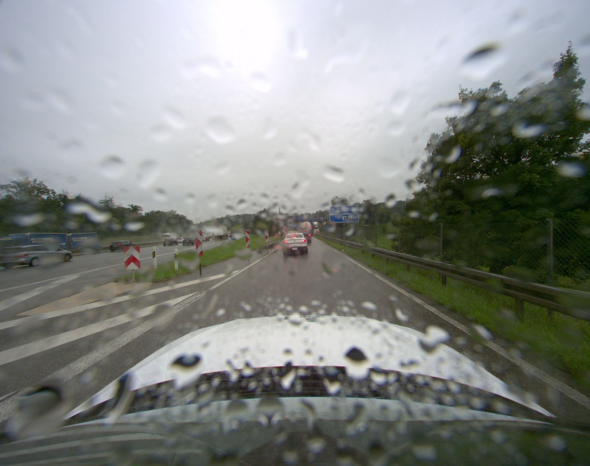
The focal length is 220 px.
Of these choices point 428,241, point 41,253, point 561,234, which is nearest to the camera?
point 561,234

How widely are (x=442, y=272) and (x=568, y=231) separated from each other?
14.2 feet

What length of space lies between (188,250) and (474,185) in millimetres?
13024

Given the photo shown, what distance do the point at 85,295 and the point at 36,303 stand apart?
84 cm

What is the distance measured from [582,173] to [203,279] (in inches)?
471

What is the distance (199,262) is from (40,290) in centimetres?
626

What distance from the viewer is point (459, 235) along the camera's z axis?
7512mm

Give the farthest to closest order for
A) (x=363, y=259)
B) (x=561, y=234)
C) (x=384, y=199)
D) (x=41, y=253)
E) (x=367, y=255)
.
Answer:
(x=384, y=199)
(x=41, y=253)
(x=367, y=255)
(x=363, y=259)
(x=561, y=234)

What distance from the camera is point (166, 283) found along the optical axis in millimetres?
7444

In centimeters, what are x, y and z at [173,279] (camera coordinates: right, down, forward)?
(-436, 165, 767)

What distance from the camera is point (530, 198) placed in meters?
6.81

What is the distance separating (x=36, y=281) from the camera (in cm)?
857

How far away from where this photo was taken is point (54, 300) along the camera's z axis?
5309 mm

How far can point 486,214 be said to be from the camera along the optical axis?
23.8 feet

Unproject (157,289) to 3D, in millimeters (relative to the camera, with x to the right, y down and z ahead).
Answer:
(-4010, 1630, 6252)

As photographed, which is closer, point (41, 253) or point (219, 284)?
point (219, 284)

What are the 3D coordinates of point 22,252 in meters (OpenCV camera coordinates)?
(-19.48, 1.48, 15.53)

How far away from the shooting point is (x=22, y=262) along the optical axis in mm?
15566

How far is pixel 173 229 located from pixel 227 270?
2.64 meters

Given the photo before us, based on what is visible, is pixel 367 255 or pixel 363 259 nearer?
pixel 363 259

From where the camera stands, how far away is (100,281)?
683cm

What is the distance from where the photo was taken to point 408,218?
9.72m

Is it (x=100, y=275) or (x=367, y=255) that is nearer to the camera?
(x=100, y=275)
